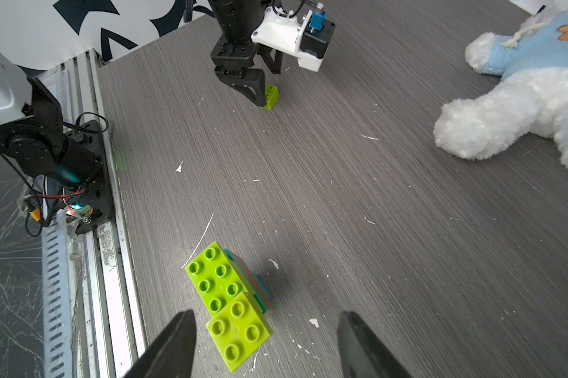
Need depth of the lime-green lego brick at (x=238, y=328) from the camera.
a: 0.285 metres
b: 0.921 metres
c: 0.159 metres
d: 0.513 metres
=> c
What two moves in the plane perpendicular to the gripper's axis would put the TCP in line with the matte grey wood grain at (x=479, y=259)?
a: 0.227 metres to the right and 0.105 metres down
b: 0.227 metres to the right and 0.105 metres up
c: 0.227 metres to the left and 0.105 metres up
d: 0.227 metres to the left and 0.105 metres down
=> a
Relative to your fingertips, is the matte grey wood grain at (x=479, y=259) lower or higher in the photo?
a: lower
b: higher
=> b
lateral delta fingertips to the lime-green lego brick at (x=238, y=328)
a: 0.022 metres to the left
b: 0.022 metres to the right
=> a
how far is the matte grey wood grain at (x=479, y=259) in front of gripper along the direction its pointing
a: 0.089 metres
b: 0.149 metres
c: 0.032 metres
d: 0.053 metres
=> b
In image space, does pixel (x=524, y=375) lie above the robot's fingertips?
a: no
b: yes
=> a
